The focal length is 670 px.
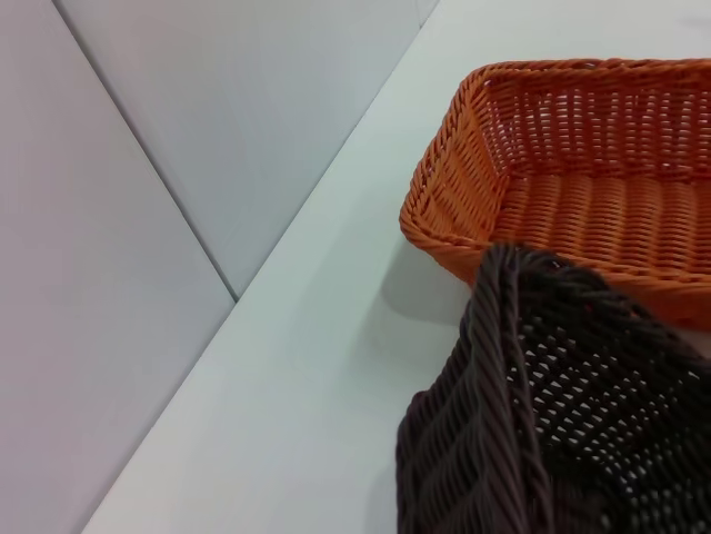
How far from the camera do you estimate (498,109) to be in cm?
55.0

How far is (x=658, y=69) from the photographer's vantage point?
0.483m

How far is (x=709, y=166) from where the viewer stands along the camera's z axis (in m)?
0.496

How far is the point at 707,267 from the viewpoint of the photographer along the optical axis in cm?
45.2

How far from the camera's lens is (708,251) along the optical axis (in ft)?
1.513

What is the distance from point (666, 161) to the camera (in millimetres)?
513
